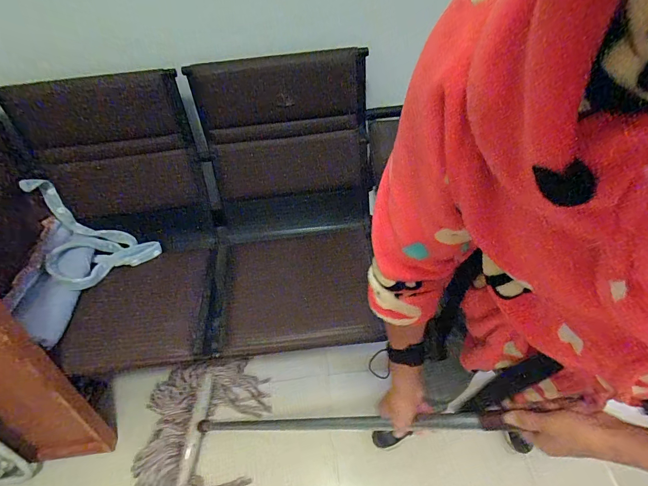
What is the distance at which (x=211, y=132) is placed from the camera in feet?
3.886

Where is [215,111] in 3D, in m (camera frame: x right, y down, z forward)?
(-0.364, -0.439, 1.151)

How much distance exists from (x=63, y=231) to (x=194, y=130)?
1.972 ft

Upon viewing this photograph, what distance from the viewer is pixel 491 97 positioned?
0.191 meters

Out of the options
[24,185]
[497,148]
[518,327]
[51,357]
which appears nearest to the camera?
[497,148]

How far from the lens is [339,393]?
132.2 centimetres

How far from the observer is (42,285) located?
3.537ft

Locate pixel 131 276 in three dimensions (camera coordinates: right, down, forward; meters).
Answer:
(-0.712, 0.122, 1.271)

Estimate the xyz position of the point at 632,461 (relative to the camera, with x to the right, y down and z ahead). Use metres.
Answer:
(0.326, 0.231, 0.363)

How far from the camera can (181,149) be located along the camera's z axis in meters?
1.204

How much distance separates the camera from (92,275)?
1217mm

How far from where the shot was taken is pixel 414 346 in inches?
20.26

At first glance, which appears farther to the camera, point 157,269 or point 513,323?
point 157,269

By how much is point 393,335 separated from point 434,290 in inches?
3.88

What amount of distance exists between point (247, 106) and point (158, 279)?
72.5 cm

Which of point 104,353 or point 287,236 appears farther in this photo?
point 287,236

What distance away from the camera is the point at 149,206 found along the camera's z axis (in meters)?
1.338

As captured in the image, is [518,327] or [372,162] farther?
[372,162]

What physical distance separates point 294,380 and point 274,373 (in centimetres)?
8.7

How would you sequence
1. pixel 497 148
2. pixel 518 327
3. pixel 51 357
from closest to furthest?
pixel 497 148 → pixel 518 327 → pixel 51 357

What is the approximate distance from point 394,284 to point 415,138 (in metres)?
0.228

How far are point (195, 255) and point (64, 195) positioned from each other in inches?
19.68

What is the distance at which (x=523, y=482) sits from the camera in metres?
1.247
